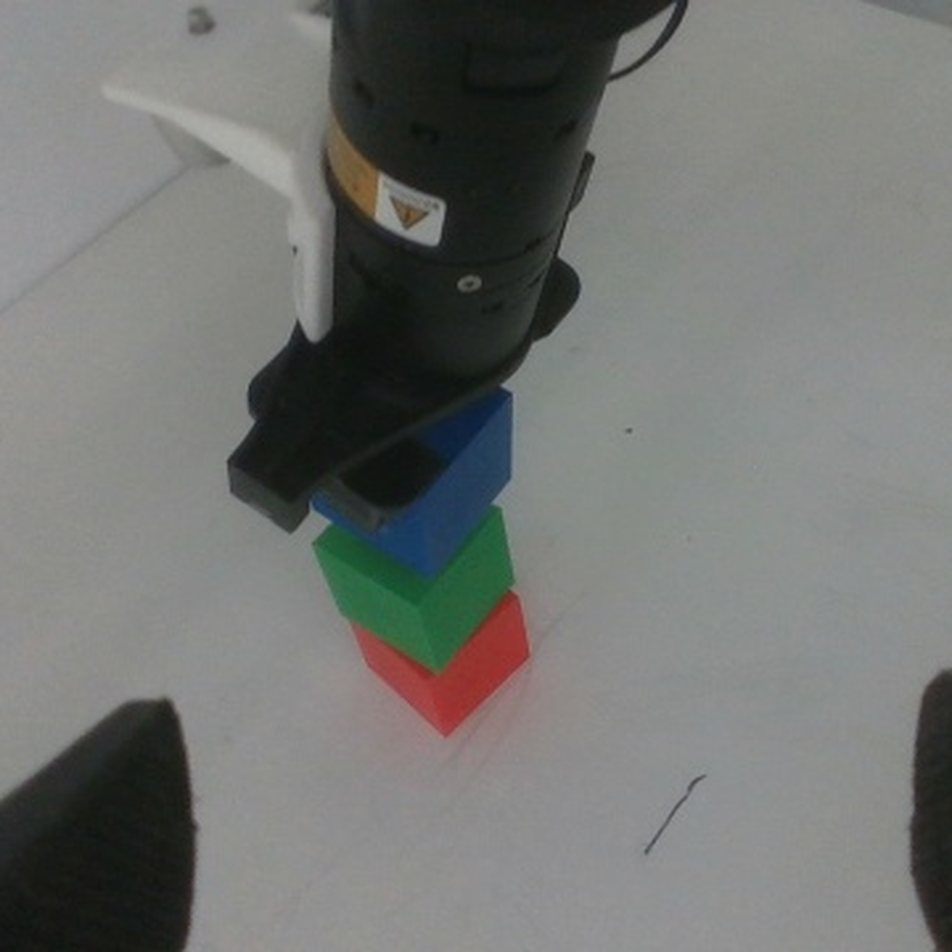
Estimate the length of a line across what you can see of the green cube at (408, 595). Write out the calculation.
Physical span ≈ 6.6 cm
Endpoints: (338, 604), (511, 584)
Apparent span = √((511 − 338)² + (604 − 584)²) = 174 px
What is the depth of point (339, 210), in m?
0.27
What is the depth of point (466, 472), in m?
0.37
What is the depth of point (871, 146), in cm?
70.8
